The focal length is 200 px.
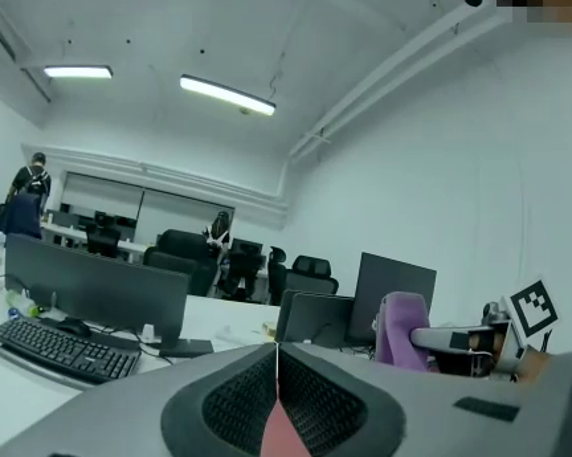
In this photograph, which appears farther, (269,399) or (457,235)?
(457,235)

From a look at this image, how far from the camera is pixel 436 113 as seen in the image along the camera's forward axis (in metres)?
1.38

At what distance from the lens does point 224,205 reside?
373.7 centimetres

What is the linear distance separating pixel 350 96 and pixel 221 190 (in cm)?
241.0

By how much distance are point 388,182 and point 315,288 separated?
120.2 centimetres

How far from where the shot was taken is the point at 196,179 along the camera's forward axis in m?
3.05

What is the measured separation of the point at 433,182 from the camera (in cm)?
134.3

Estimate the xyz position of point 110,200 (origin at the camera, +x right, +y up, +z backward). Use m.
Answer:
(-3.243, 0.585, -2.985)

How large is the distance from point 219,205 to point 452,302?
12.059ft

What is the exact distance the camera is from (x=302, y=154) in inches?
129.50

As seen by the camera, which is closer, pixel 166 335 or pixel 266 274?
pixel 166 335

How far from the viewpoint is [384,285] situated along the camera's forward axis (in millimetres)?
790

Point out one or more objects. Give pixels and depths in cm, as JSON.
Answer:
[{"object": "purple cloth", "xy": [399, 329], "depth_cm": 22.9}]

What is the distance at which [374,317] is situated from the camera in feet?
2.49

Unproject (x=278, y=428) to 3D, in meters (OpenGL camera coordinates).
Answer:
(-0.011, -0.457, -0.333)

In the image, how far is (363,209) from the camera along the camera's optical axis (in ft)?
6.67

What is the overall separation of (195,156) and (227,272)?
204.1cm

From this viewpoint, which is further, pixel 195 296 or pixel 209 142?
pixel 209 142
